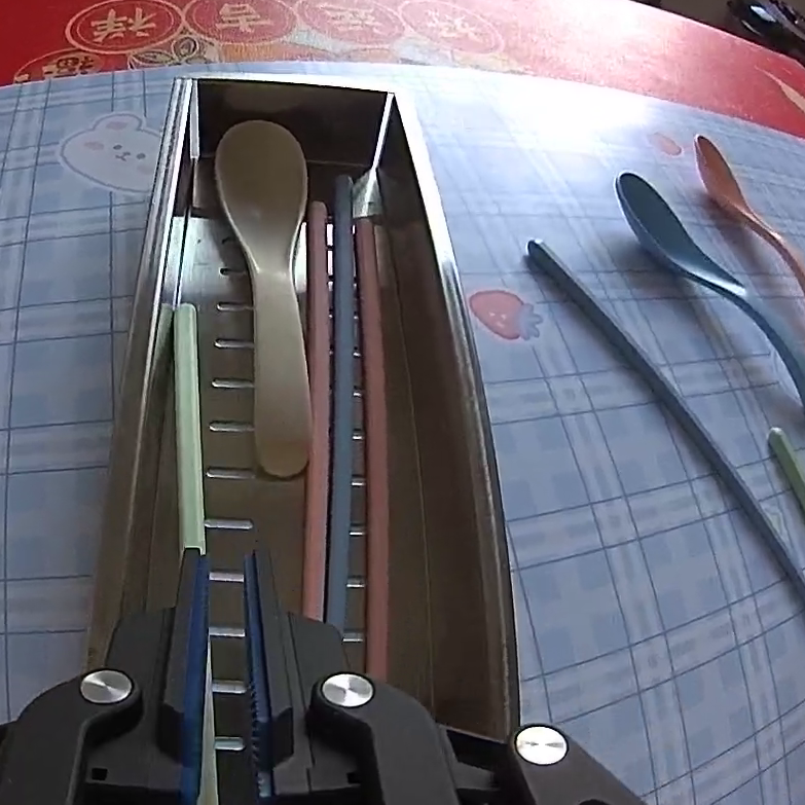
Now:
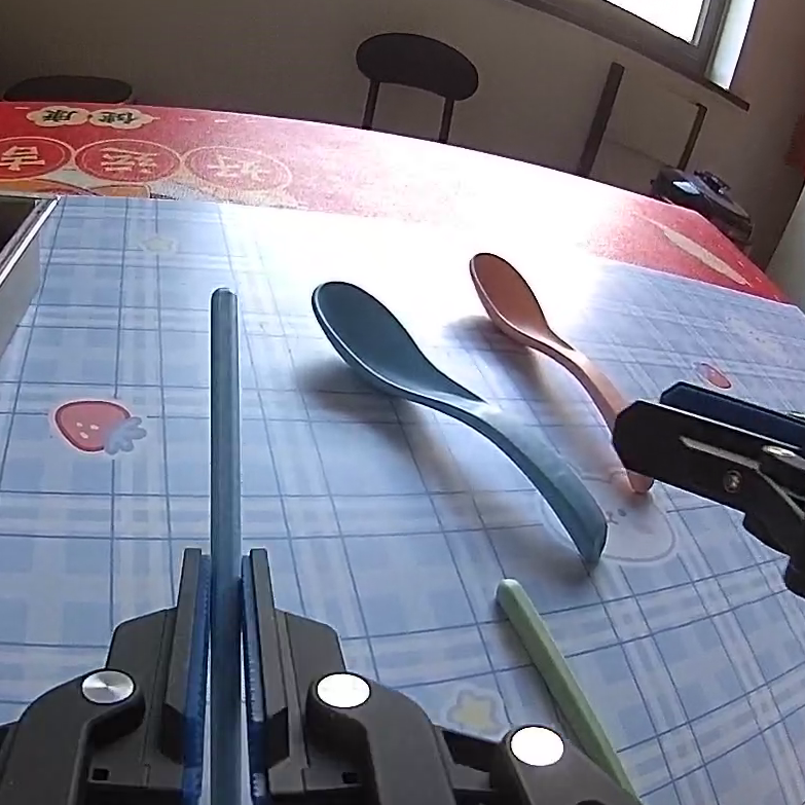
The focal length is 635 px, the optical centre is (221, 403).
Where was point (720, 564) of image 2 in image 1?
out of view
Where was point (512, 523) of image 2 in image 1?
[764, 382]
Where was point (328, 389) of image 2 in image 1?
[633, 268]
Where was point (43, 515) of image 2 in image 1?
[507, 402]
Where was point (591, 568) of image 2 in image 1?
out of view
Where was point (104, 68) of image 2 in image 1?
out of view
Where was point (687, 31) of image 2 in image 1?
out of view
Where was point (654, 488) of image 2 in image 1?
out of view
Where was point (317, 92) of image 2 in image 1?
out of view
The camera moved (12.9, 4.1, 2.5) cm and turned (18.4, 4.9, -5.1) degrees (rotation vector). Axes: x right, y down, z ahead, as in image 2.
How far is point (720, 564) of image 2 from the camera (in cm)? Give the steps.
In image 1: out of view, so can't triangulate
Estimated depth ~ 18.6 cm
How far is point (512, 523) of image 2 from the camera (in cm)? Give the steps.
In image 1: (764, 382)
Lens distortion: too large to triangulate
Estimated depth ~ 19.5 cm
